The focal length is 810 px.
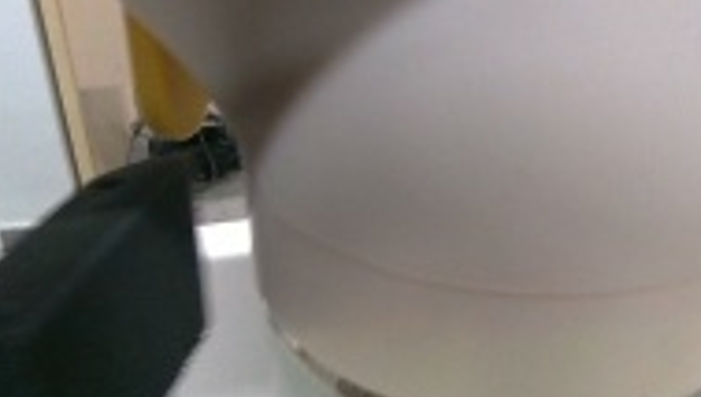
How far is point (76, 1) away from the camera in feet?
4.29

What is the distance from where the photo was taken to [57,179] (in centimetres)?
143.2

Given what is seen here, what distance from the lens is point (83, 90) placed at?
138.7 cm

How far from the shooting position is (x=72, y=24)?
1324 millimetres
